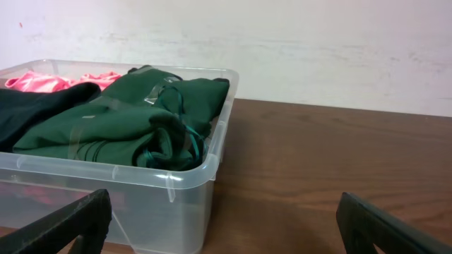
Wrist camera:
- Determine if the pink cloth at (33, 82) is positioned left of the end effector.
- yes
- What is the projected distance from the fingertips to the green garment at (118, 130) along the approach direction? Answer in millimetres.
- roughly 84 millimetres
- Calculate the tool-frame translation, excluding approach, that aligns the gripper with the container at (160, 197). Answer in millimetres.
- left 50 millimetres and down 55 millimetres
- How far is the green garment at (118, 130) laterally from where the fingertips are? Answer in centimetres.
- left 8.1 centimetres
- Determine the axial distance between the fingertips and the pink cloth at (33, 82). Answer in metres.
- roughly 0.264 metres
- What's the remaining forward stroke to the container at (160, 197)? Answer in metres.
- roughly 0.068 metres
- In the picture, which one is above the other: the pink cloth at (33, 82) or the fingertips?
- the pink cloth at (33, 82)
